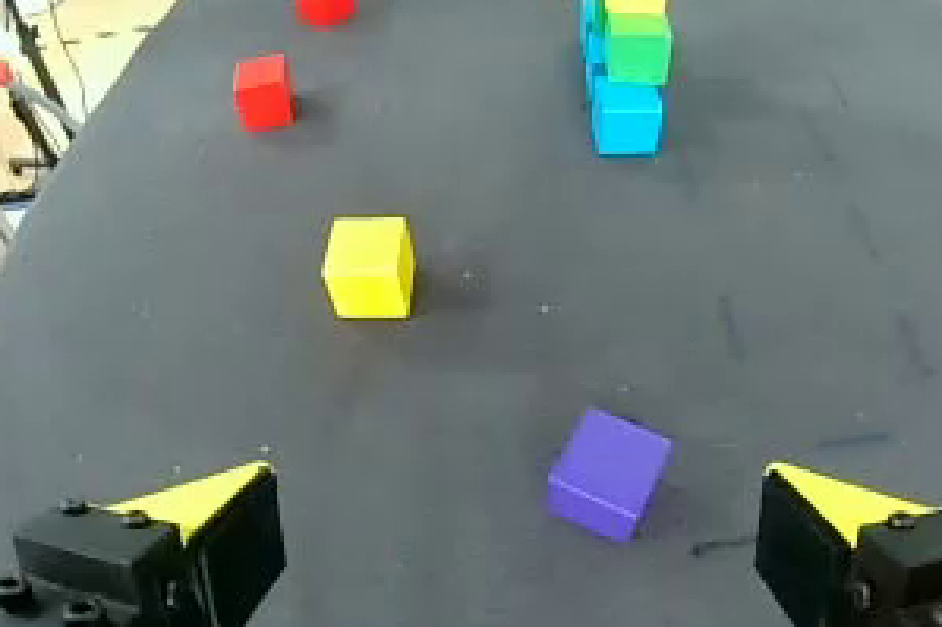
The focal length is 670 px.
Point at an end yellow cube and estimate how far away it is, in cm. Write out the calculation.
Pixel: (373, 263)
Endpoints: (368, 218), (368, 316)
Apparent size = 316 - 218 = 98 px
Real size ≈ 3.9 cm
Depth = focal length × real size / apparent size = 670 × 3.9 / 98 = 26.7 cm
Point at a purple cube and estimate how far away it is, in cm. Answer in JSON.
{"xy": [609, 467], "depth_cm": 19.3}
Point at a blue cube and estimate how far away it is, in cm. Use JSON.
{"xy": [625, 108], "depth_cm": 31.9}
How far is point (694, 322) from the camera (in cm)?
26.6
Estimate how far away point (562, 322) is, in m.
0.27
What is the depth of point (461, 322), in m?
0.27
